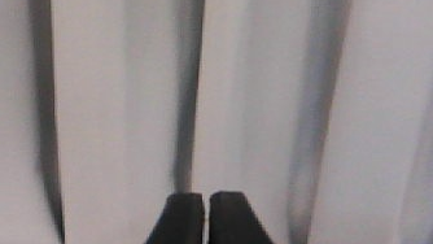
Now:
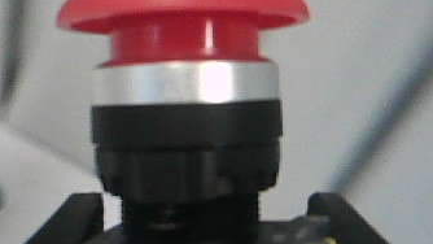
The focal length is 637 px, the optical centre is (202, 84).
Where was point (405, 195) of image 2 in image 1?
[226, 158]
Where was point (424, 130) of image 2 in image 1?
[214, 103]
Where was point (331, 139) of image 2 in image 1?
[153, 136]
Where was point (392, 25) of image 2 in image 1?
[154, 32]
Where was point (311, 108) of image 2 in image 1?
[126, 118]
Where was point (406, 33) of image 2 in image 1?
[168, 33]
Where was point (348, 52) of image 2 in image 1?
[131, 64]
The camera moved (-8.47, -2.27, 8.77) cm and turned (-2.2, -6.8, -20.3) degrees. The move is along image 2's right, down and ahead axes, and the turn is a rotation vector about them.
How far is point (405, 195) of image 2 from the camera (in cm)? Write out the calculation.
Match in image 1: (226, 158)
Lens distortion: small
Corrected for the turn = (226, 158) rotated by (2.2, 6.8, 20.3) degrees = (277, 151)
Shift in x = 277 − 405 = -128 px
Pixels from centre = 277 − 202 = 75 px
Depth = (focal length × move right − pixels from centre × move ahead) / shift = (637 × (-8.47) − 75 × 8.77) / (-128) = (-5395.39 − 657.75) / (-128) = -6053.14 / (-128) = 47.3 cm
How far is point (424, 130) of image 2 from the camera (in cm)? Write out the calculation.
Match in image 1: (214, 103)
Lens distortion: small
Corrected for the turn = (214, 103) rotated by (2.2, 6.8, 20.3) degrees = (285, 95)
Shift in x = 285 − 424 = -139 px
Pixels from centre = 285 − 202 = 83 px
Depth = (focal length × move right − pixels from centre × move ahead) / shift = (637 × (-8.47) − 83 × 8.77) / (-139) = (-5395.39 − 727.91) / (-139) = -6123.3 / (-139) = 44.1 cm
